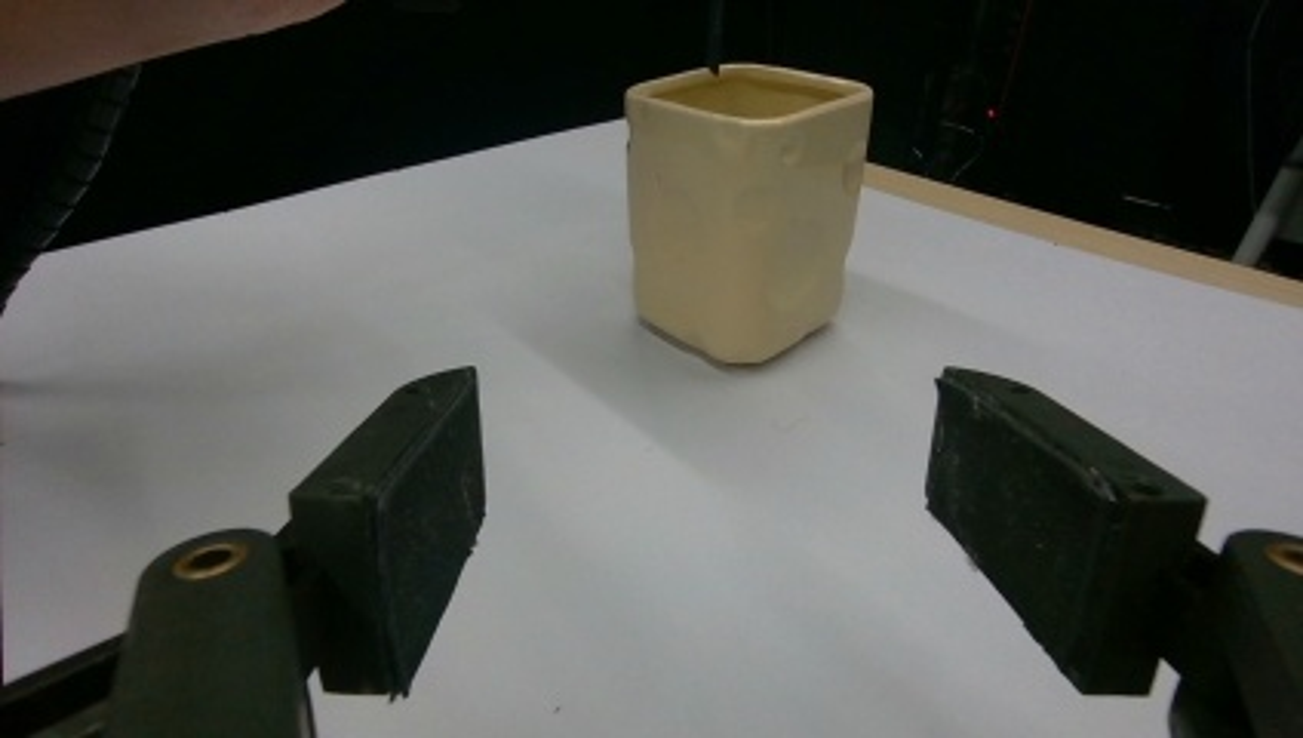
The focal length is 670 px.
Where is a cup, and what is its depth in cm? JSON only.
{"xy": [748, 207], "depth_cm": 24.7}
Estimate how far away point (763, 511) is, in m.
0.227
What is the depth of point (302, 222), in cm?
45.0
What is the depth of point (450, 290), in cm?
36.6
